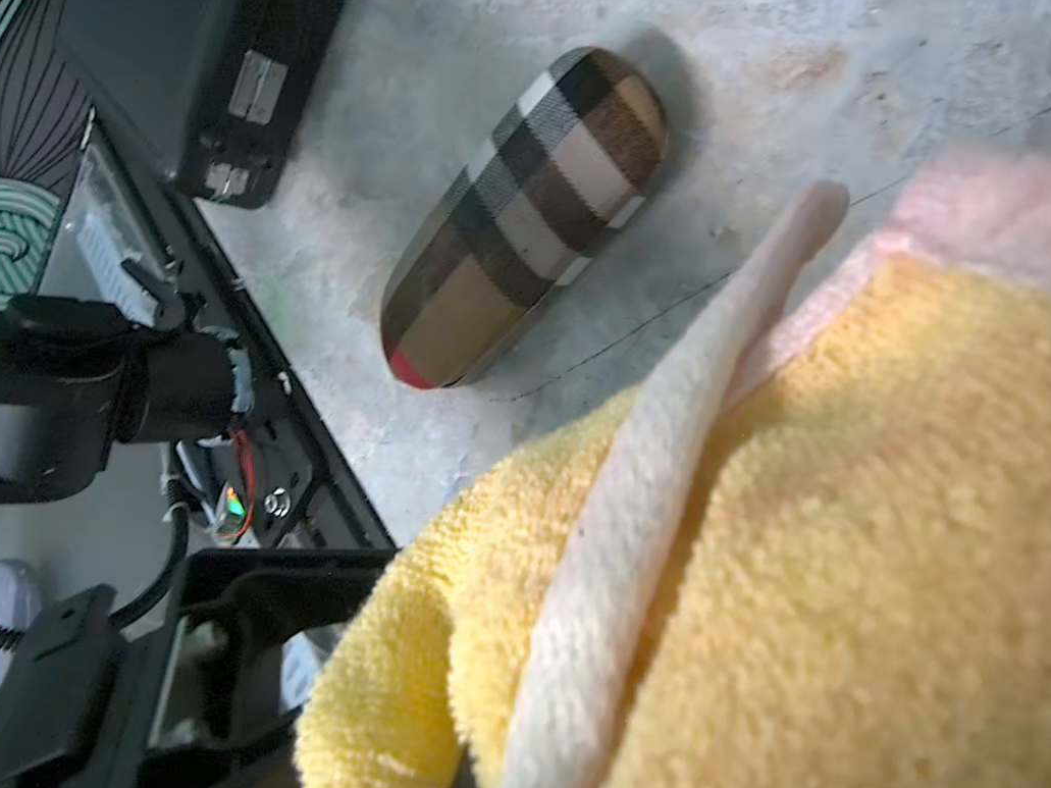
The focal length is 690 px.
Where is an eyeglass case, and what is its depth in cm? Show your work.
Position in the image: (526, 220)
Edges: (392, 373), (645, 75)
Span in the image = sqrt((645 - 392)^2 + (373 - 75)^2) = 391 px
True span: about 16.2 cm
Depth = focal length * true span / span in the image = 690 * 16.2 / 391 = 28.6 cm
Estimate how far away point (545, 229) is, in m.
0.27
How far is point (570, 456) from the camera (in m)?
0.09
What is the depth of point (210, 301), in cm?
45.8
